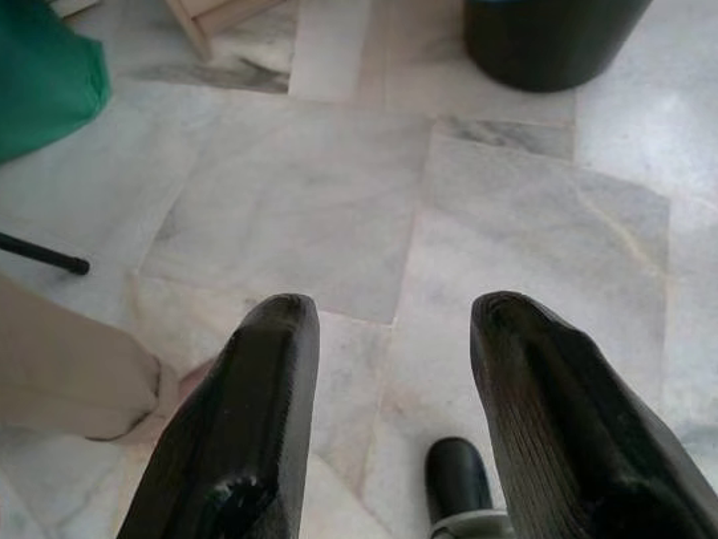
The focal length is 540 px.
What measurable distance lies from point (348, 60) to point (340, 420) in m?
0.559

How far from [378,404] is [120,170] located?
1.853 feet

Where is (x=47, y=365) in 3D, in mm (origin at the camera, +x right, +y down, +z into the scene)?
(-253, 78, 428)

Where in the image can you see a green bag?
(0, 63)

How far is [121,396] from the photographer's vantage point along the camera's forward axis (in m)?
0.522

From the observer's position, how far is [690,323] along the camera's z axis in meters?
0.648

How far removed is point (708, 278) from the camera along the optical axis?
664 mm

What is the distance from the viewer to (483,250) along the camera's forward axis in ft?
2.340

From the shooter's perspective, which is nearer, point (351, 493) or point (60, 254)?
point (351, 493)

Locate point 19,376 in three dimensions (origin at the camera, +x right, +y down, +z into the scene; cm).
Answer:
(-26.0, 8.2, 40.4)

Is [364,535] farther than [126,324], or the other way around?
[126,324]

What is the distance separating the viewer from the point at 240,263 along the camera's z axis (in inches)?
30.14

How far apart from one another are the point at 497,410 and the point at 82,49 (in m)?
1.011

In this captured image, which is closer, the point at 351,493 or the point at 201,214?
the point at 351,493

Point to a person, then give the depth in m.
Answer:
[20, 355], 0.403 m

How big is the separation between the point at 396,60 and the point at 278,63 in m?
0.194

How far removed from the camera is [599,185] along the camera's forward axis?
0.723 meters

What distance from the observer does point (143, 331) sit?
2.498 ft

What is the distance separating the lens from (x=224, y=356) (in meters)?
0.074

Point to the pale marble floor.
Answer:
(327, 194)
